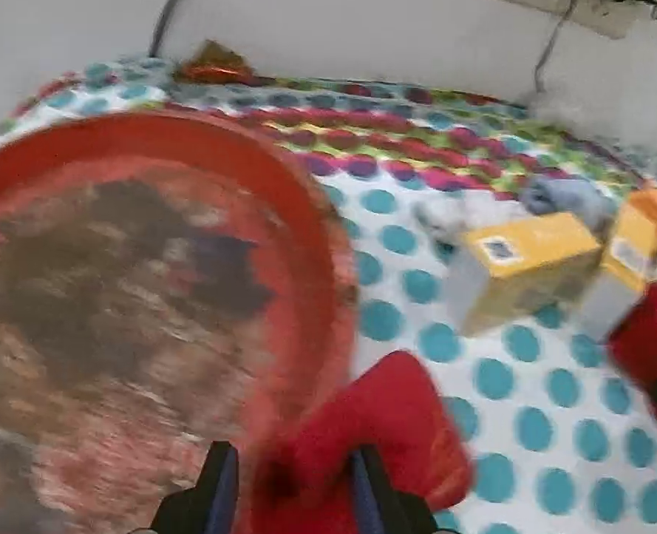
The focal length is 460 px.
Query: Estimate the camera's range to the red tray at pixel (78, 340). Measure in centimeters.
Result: 20.9 cm.
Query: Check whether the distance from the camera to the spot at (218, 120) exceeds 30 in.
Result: No.
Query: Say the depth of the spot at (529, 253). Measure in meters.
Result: 0.211 m.
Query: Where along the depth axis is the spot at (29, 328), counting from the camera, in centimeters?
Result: 21.0 cm.
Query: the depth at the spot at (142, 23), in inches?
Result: 14.4 in.
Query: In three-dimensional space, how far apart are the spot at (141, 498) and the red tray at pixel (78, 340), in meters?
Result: 0.093 m.
